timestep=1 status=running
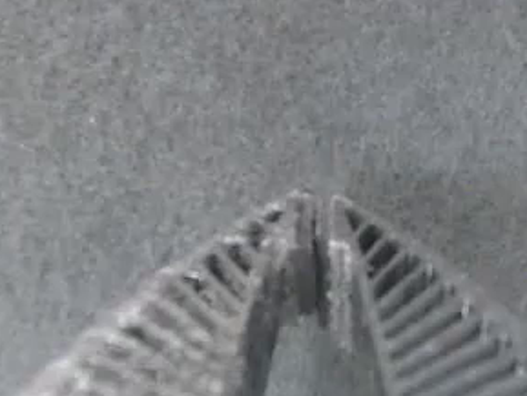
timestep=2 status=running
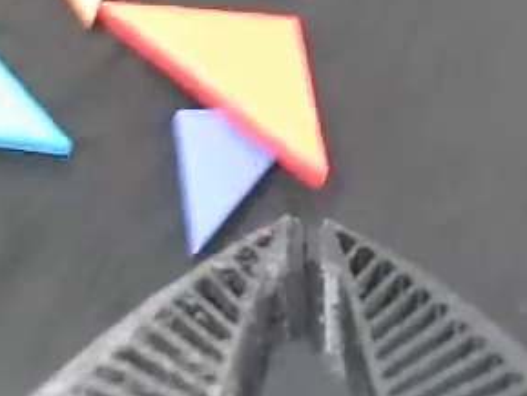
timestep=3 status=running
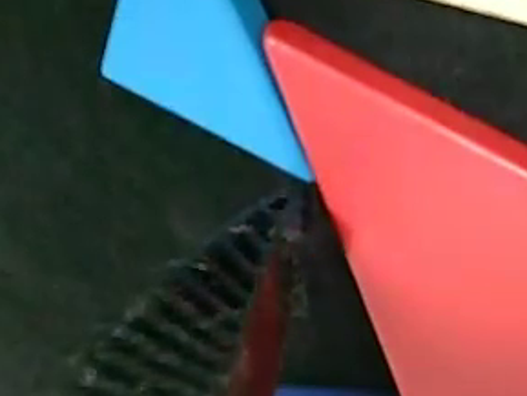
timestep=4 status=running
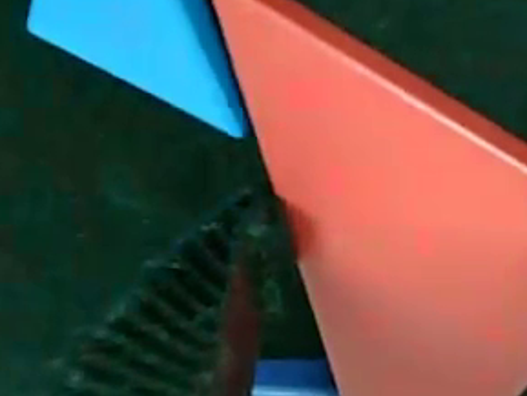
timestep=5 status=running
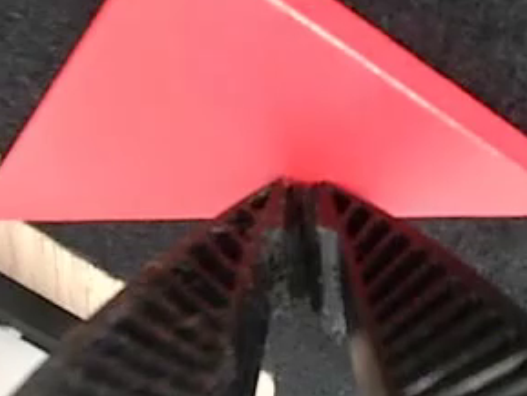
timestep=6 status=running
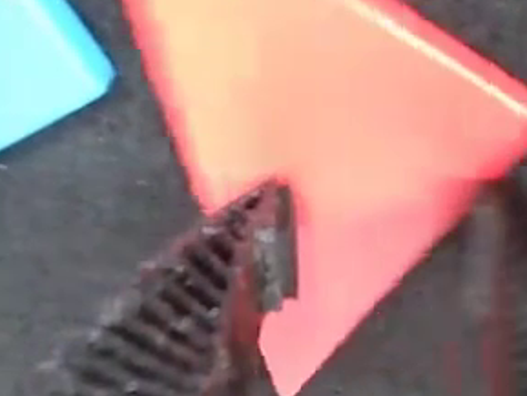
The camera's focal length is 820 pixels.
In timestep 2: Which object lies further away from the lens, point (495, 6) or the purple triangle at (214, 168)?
point (495, 6)

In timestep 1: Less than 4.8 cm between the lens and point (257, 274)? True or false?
false

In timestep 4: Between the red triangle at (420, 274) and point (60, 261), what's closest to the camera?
red triangle at (420, 274)

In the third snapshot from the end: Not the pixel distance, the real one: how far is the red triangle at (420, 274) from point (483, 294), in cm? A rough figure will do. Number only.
1

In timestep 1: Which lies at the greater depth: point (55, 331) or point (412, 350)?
point (55, 331)

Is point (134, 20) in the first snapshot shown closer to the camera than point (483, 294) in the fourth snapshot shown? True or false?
false

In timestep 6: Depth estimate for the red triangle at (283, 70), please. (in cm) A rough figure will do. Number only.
12

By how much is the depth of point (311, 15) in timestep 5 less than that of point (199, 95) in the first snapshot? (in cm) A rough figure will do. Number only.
4

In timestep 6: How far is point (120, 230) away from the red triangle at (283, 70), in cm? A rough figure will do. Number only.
4

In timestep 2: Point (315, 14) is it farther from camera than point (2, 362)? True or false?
true

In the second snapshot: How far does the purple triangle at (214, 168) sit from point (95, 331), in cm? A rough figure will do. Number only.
6

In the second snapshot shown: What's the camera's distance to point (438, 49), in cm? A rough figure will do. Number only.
30

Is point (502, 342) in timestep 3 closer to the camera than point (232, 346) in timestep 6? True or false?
false

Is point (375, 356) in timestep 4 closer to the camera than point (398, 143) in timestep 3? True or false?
false

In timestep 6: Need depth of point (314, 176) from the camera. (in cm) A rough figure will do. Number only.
12

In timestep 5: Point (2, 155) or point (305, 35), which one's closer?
point (305, 35)

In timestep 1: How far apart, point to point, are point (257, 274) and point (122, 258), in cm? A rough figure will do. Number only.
4

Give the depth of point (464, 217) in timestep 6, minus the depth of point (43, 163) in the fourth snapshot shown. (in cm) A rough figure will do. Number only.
-2

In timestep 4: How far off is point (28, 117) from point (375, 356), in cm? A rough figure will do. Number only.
7

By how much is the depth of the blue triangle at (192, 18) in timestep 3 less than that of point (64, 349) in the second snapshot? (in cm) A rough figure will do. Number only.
13

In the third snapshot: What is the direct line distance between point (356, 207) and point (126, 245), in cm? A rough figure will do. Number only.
5

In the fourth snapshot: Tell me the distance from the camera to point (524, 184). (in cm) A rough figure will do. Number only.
11

